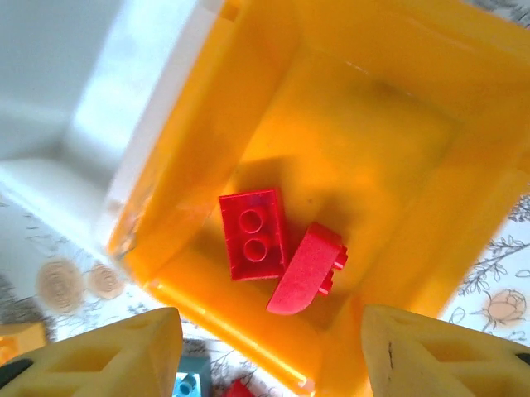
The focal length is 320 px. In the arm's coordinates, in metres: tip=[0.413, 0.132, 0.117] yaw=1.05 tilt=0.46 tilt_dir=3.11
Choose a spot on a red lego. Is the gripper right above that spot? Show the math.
Red lego: pixel (320, 252)
Spot straight below the gripper: (301, 264)
Offset right in the image: about 0.010 m
Offset up in the image: about 0.007 m
Image right, in the arm's axes = (cos(yaw), sin(yaw)) = (cos(1.05), sin(1.05)) = (0.498, 0.867)
Image up, in the arm's axes = (-sin(yaw), cos(yaw)) = (-0.867, 0.498)
Move = offset right * image right + offset up * image up = 0.010 * (0.498, 0.867) + 0.007 * (-0.867, 0.498) = (-0.001, 0.012) m
New position = tip + move = (0.413, 0.132) + (-0.001, 0.012) = (0.412, 0.144) m
Length of the move = sqrt((-0.001)^2 + 0.012^2) = 0.012 m
Lined up (within 0.02 m)? 0.012 < 0.02, so yes
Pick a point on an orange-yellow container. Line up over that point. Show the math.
Orange-yellow container: pixel (382, 111)
Spot straight below the gripper: (301, 264)
Offset right in the image: about 0.042 m
Offset up in the image: about 0.079 m
Image right, in the arm's axes = (cos(yaw), sin(yaw)) = (cos(1.05), sin(1.05)) = (0.498, 0.867)
Image up, in the arm's axes = (-sin(yaw), cos(yaw)) = (-0.867, 0.498)
Move = offset right * image right + offset up * image up = 0.042 * (0.498, 0.867) + 0.079 * (-0.867, 0.498) = (-0.048, 0.076) m
New position = tip + move = (0.413, 0.132) + (-0.048, 0.076) = (0.365, 0.208) m
Length of the move = sqrt((-0.048)^2 + 0.076^2) = 0.090 m
Lined up already (within 0.02 m)? 0.090 >= 0.02, so no
